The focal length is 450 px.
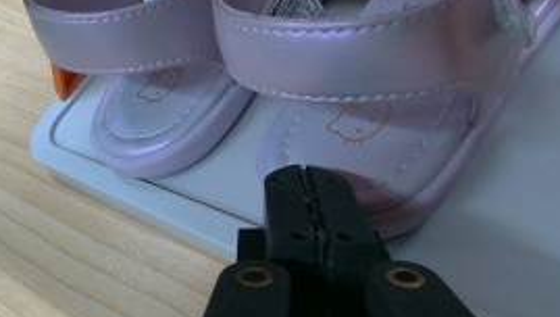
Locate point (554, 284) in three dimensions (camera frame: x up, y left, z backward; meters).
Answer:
(-0.027, -0.058, -0.097)

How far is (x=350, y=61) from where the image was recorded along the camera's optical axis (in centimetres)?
9.4

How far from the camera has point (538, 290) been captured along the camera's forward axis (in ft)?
0.319

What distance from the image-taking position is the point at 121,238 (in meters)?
0.153

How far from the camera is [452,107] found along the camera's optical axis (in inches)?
4.90

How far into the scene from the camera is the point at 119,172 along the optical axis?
148 millimetres

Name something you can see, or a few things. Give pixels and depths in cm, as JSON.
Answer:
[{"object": "sandals", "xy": [280, 82], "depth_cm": 10.2}]

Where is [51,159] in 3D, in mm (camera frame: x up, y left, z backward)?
(0, 90, -174)

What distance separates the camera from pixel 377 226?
0.108 meters

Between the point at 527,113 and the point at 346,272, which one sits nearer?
the point at 346,272

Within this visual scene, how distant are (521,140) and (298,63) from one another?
0.065 metres

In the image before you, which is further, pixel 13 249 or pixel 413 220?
pixel 13 249

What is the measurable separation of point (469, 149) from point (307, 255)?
0.217ft

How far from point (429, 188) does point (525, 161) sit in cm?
2.4

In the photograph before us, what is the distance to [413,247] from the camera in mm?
112

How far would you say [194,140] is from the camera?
142mm

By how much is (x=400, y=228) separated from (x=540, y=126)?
4.6cm

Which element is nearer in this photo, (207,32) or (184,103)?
(207,32)
